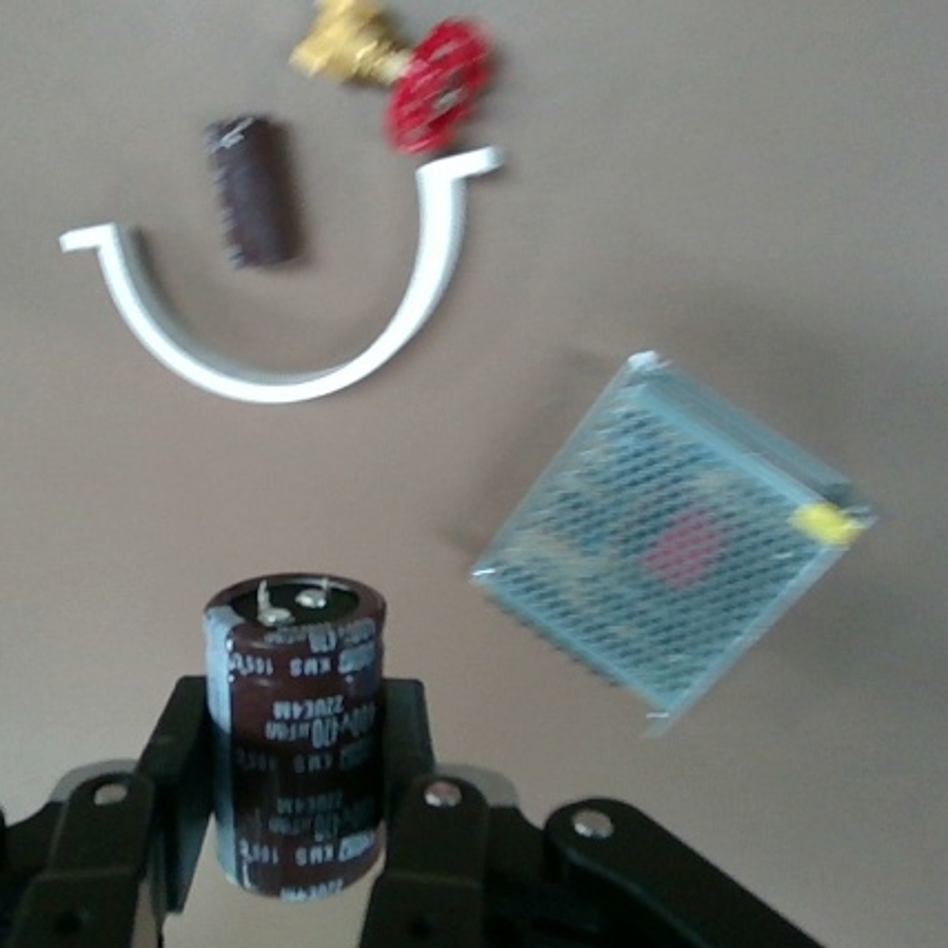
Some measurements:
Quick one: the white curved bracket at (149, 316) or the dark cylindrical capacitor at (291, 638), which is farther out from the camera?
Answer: white curved bracket
